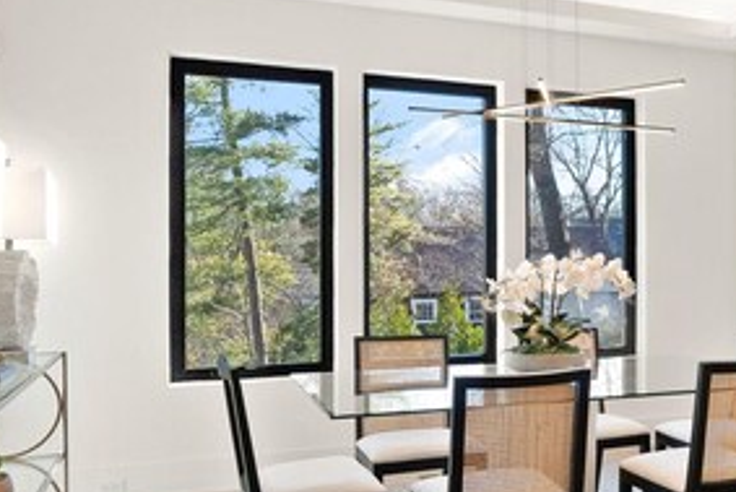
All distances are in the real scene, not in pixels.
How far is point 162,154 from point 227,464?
1.68m

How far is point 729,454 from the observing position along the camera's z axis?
109 inches

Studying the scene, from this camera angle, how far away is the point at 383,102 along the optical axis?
16.5 feet

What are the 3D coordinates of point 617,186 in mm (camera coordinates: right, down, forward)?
(1691, -406, 5421)

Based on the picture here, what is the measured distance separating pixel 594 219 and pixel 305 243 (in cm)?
191

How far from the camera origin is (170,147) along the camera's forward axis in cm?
470

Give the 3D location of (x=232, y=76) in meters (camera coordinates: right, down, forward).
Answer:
(-0.71, -0.93, 4.83)

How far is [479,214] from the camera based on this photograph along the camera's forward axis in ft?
16.9

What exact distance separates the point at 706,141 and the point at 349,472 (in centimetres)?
372

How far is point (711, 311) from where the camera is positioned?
544 centimetres

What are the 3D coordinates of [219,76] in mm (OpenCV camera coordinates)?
(-774, -921, 4813)

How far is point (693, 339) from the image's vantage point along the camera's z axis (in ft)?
17.7

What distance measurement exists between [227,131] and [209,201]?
40 centimetres

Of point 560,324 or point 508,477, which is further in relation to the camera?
point 560,324

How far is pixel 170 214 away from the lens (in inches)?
184

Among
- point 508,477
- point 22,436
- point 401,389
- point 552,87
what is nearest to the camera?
point 508,477

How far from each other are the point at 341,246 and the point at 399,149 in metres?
0.70

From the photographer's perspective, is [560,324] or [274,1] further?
[274,1]

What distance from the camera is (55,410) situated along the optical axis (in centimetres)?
453

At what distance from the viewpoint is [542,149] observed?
525 centimetres

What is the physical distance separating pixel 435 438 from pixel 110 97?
243 cm

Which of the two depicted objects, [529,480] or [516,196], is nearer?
[529,480]

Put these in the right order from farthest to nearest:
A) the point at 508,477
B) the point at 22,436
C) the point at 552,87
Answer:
the point at 552,87
the point at 22,436
the point at 508,477
